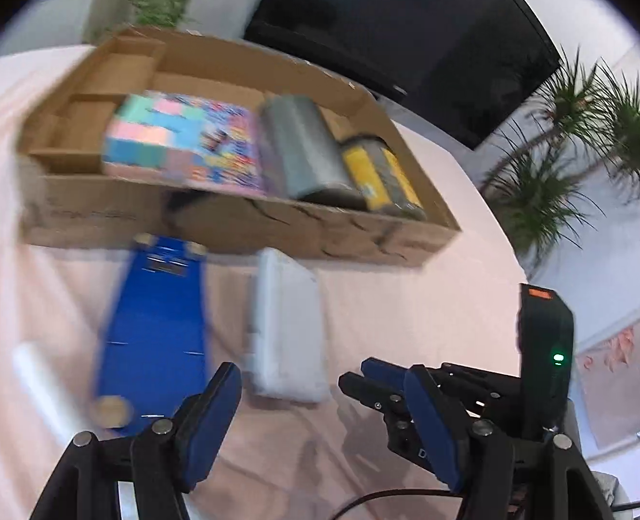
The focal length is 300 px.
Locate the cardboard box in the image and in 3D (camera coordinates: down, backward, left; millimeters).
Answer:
[233,224], at (-26, -209, 63)

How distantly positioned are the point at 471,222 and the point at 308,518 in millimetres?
653

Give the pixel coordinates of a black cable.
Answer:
[354,503]

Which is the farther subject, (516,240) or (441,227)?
(516,240)

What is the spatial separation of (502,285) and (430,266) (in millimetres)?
262

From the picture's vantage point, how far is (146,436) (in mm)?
60

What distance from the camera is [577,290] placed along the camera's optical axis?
1.168 metres

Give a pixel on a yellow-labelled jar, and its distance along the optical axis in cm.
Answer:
[383, 177], 28.1 cm

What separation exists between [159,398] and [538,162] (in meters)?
1.605

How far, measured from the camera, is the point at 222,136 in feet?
0.869

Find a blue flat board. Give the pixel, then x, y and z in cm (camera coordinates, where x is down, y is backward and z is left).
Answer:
(151, 331), at (3.7, -13.9, 9.2)

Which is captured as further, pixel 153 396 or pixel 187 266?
pixel 187 266

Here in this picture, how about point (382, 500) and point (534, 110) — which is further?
point (534, 110)

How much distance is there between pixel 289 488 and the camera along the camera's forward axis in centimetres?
15.4

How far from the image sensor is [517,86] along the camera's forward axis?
880mm

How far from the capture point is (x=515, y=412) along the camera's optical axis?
0.137 meters

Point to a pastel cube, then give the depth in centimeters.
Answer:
(147,133), 14.0 centimeters

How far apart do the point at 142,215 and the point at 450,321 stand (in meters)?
0.362

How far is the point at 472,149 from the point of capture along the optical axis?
46.52 inches

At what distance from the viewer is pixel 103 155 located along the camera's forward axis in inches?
5.04

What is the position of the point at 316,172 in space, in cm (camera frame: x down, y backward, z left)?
(-7.0, -23.0, 0.3)

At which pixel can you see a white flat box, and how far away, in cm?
(288, 331), 19.4 cm

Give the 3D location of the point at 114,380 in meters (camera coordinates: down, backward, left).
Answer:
(0.055, -0.108, 0.099)
